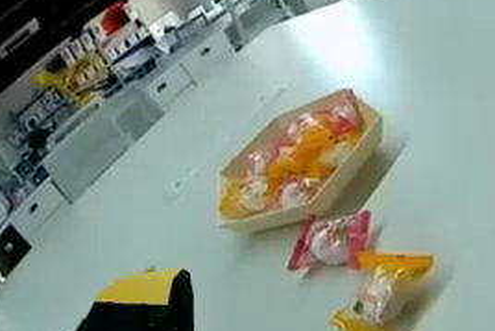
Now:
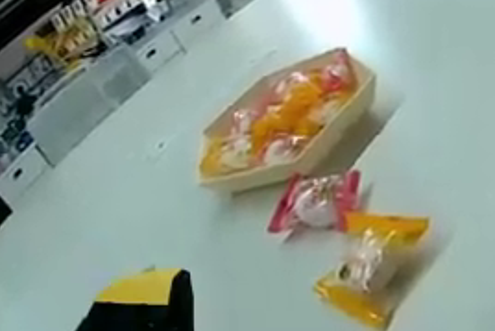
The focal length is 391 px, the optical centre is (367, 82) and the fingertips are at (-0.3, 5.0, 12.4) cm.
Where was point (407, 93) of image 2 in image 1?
[412, 132]
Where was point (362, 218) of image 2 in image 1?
[372, 257]
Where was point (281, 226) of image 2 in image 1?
[299, 264]
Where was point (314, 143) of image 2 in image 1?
[327, 185]
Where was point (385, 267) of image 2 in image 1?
[394, 301]
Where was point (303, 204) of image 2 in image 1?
[319, 244]
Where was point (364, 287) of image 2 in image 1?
[377, 320]
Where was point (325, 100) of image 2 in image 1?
[336, 142]
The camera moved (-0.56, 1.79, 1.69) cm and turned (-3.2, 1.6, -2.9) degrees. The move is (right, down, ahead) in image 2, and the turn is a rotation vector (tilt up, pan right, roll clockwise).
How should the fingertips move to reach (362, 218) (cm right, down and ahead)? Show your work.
Same point in image 1: (372, 257)
Lens distortion: too large to triangulate
Depth ≈ 22.4 cm
Right of the camera ≈ -0.3 cm
Down from the camera ≈ 8.2 cm
From the fingertips = (right, down, depth) - fingertips = (-0.3, 8.2, 22.4) - (-0.3, 5.0, 12.4) = (0.0, 3.2, 10.0) cm
Between the fingers? no
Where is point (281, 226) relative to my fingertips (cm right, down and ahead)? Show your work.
Same point in image 1: (299, 264)
Lens distortion: too large to triangulate
Depth ≈ 26.5 cm
Right of the camera ≈ -6.2 cm
Down from the camera ≈ 10.4 cm
From the fingertips = (right, down, depth) - fingertips = (-6.2, 10.4, 26.5) - (-0.3, 5.0, 12.4) = (-5.9, 5.4, 14.1) cm
Between the fingers? no
